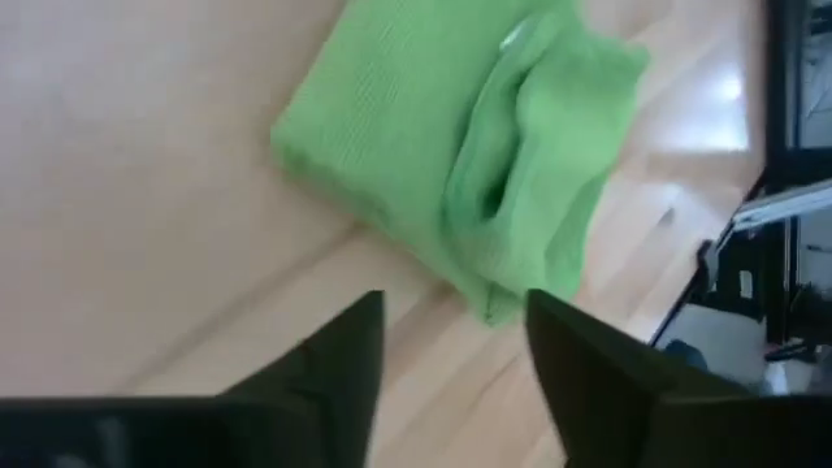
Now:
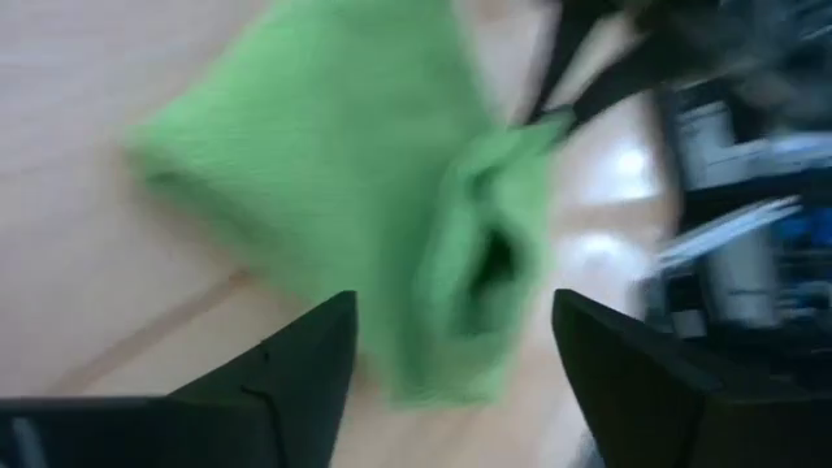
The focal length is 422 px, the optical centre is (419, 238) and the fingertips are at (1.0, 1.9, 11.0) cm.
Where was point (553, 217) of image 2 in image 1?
[633, 161]
